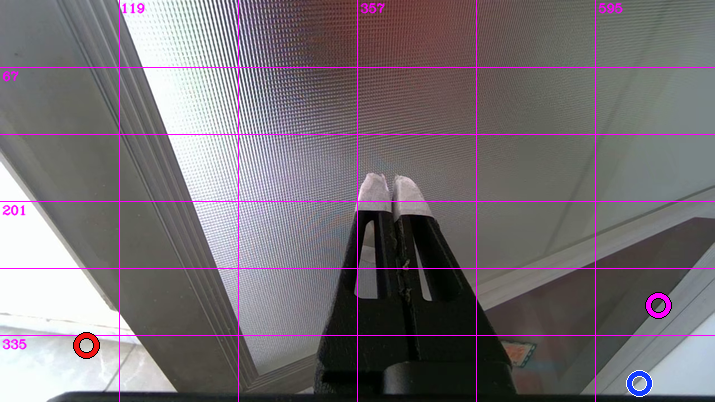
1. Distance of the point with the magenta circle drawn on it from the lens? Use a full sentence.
The point with the magenta circle drawn on it is at a depth of 50.2cm.
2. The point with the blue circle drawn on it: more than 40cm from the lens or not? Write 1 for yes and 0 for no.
1
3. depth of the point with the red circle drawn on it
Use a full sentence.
In camera coordinates, the point with the red circle drawn on it has a depth of 122.8cm.
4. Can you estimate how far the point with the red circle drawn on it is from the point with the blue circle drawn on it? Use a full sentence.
In the real scene, the point with the blue circle drawn on it and the point with the red circle drawn on it are separated by 155.0cm, point to point.
